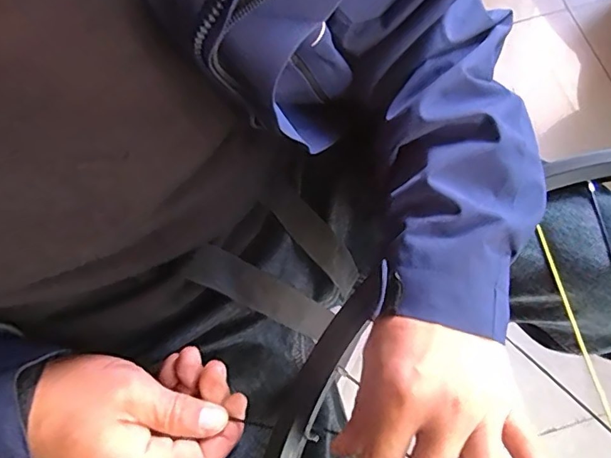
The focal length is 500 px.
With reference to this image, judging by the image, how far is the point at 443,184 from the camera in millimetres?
294

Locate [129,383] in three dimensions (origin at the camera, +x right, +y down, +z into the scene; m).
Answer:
(-0.105, 0.096, 0.340)

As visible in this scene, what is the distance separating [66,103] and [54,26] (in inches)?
1.40

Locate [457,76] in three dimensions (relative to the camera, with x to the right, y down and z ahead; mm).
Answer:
(100, -100, 313)

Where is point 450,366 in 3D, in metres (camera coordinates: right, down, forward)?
(0.079, 0.075, 0.262)

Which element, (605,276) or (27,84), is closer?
(27,84)

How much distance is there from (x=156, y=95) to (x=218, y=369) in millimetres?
191

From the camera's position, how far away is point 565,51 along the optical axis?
4.661ft

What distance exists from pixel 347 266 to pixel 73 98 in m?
0.268

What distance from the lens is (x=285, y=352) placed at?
0.479 meters

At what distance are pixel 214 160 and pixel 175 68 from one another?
8.4cm

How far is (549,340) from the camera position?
389 mm

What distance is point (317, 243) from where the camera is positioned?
435 mm

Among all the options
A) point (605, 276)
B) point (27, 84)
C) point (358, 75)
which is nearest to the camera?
point (27, 84)

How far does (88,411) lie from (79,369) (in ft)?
0.088

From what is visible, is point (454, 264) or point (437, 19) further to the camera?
point (437, 19)

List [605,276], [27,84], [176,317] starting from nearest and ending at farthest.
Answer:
[27,84], [605,276], [176,317]

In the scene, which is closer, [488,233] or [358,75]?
[488,233]

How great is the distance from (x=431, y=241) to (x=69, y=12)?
20.4 cm

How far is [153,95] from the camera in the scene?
28.6 centimetres

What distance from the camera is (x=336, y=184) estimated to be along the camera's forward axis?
43.6cm

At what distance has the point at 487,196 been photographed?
0.301 metres

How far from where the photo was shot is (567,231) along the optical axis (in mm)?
327
